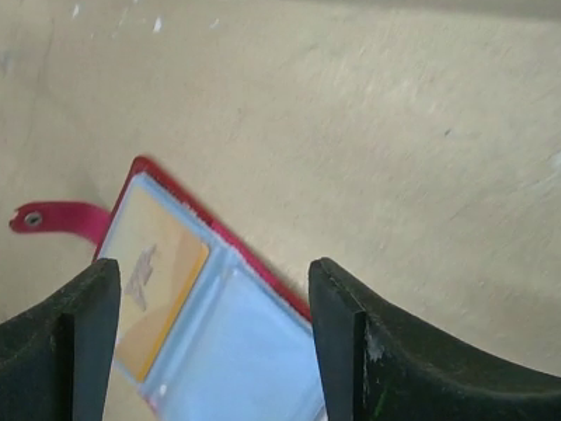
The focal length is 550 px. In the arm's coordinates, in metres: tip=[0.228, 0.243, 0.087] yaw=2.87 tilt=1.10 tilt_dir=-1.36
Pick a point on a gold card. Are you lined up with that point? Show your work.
Gold card: pixel (160, 256)
Spot straight below the gripper: (352, 255)
Error right in the image ≈ -0.095 m
Error up in the image ≈ -0.003 m
Image right, in the arm's axes = (cos(yaw), sin(yaw)) = (cos(2.87), sin(2.87)) = (-0.963, 0.268)
Image up, in the arm's axes = (-sin(yaw), cos(yaw)) = (-0.268, -0.963)
Move = error right × image right + error up × image up = -0.095 × (-0.963, 0.268) + (-0.003) × (-0.268, -0.963) = (0.092, -0.023) m
Target = tip + move = (0.228, 0.243) + (0.092, -0.023) = (0.320, 0.220) m
Distance to move = √(0.092² + (-0.023)²) = 0.095 m
Lined up (within 0.02 m)? 0.095 ≥ 0.02, so no
